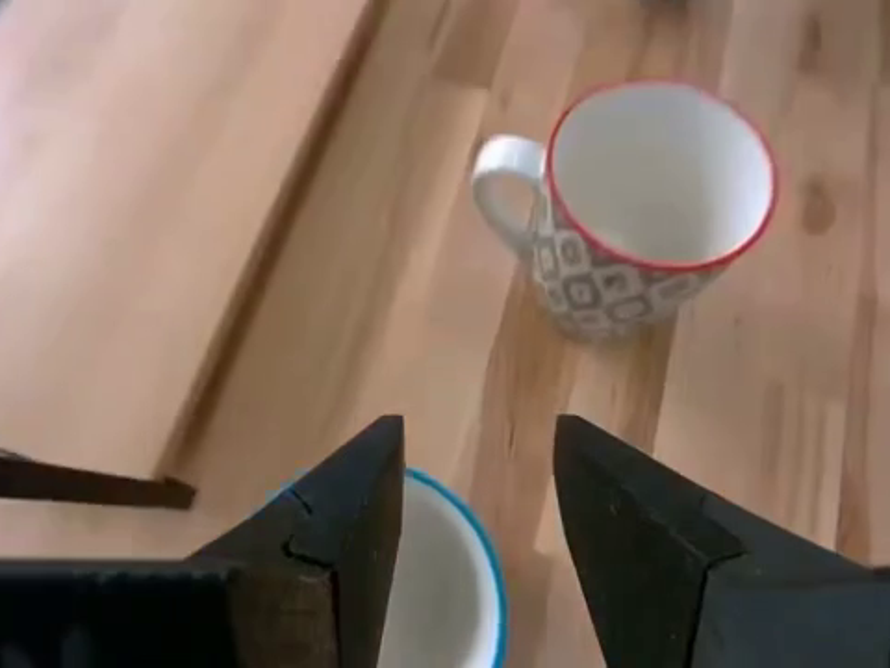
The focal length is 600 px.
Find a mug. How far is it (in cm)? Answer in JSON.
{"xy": [653, 175], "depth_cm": 25.7}
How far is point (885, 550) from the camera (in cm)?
27.1
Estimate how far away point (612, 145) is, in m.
0.25
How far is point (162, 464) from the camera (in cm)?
24.7
